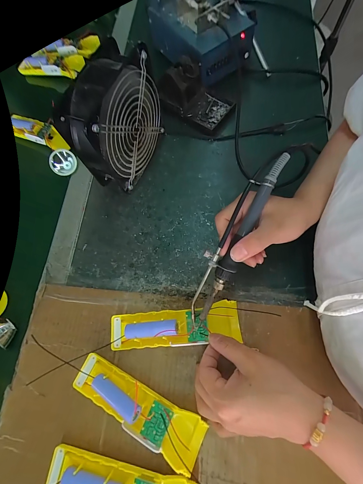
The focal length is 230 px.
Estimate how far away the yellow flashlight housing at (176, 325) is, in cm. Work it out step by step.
Edge pixels: (110, 329), (238, 321)
True size across the view ~ 15.6 cm
Size in the image = sqrt((238 - 110)**2 + (329 - 321)**2) = 128 px
Distance = focal length * true size / size in the image = 230 * 15.6 / 128 = 28.0 cm
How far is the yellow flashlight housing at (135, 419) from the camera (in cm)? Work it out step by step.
Edge pixels: (76, 376), (199, 451)
True size across the view ~ 15.9 cm
Size in the image = sqrt((199 - 76)**2 + (451 - 376)**2) = 144 px
Distance = focal length * true size / size in the image = 230 * 15.9 / 144 = 25.4 cm
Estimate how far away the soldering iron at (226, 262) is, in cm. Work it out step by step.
Edge pixels: (289, 155), (193, 324)
True size across the view ~ 21.2 cm
Size in the image = sqrt((289 - 193)**2 + (324 - 155)**2) = 194 px
Distance = focal length * true size / size in the image = 230 * 21.2 / 194 = 25.1 cm
